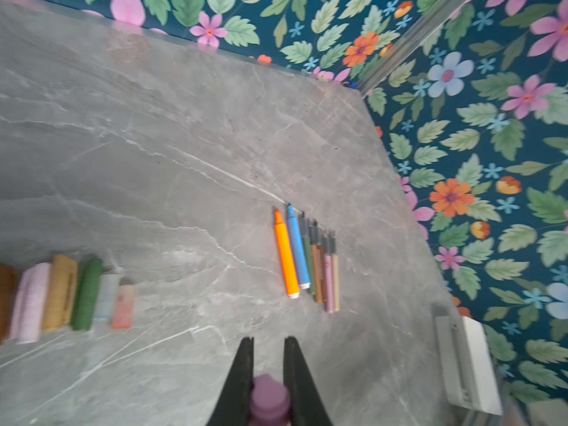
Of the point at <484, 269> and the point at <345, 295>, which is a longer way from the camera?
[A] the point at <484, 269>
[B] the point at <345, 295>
A
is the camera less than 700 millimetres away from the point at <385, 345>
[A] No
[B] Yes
B
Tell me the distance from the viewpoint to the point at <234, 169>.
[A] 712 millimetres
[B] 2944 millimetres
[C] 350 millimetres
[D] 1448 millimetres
C
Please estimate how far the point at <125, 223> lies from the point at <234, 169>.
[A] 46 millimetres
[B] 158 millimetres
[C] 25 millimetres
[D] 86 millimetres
B
